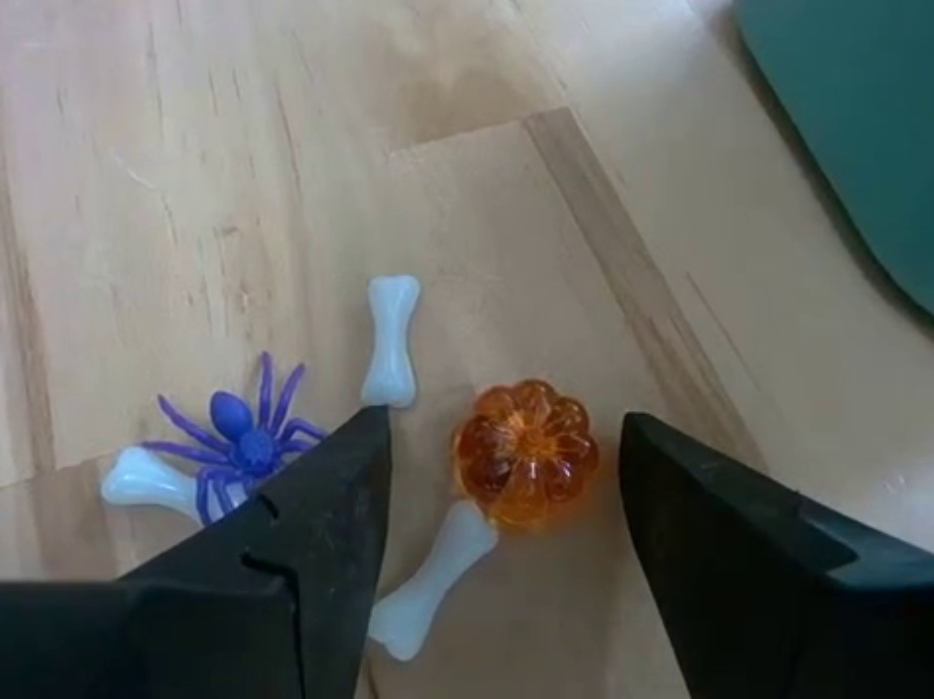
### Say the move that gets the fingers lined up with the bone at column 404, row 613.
0.019 m to the left and 0.019 m down.

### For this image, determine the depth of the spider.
0.105 m.

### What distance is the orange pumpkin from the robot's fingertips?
0.005 m.

